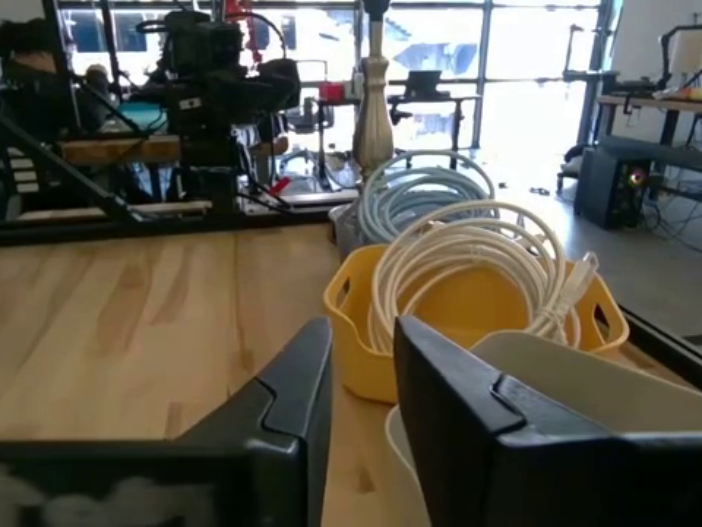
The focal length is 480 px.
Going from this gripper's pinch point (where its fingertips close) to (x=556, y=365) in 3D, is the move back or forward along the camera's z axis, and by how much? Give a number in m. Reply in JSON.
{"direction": "forward", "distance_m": 0.174}

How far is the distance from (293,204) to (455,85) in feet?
13.690

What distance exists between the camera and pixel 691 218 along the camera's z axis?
3.272 m

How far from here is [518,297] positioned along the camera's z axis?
0.400 meters

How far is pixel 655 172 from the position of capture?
3.356 metres

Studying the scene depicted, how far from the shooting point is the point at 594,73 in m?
3.968

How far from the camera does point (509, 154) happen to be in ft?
15.230

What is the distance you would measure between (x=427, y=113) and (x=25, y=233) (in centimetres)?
431.8

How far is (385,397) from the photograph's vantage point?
34.4 cm

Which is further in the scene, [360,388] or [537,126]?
[537,126]

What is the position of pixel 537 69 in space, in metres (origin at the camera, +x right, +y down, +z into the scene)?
(1.689, -1.761, 4.373)

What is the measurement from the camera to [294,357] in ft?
0.276

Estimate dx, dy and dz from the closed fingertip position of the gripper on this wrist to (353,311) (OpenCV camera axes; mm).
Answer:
(-4, 23, 299)

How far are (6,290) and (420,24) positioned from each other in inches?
178.34

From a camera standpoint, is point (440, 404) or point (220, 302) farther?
point (220, 302)

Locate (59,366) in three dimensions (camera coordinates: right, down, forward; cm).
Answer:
(-25.2, 8.9, 39.6)

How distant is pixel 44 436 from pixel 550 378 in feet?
1.106

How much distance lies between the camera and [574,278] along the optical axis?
1.082ft

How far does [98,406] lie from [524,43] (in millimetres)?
4807

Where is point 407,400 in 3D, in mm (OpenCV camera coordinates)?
(12, 30, 105)

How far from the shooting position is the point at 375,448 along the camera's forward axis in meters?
0.318

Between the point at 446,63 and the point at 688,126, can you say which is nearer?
the point at 688,126

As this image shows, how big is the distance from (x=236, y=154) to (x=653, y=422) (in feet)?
1.961

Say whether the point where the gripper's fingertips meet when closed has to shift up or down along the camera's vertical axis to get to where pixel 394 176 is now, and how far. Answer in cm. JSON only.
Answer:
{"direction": "up", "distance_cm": 12.2}

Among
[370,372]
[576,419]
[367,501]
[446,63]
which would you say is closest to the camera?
[576,419]

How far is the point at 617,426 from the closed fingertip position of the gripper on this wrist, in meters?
0.222

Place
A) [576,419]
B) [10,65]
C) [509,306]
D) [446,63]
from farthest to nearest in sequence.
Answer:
[446,63]
[10,65]
[509,306]
[576,419]
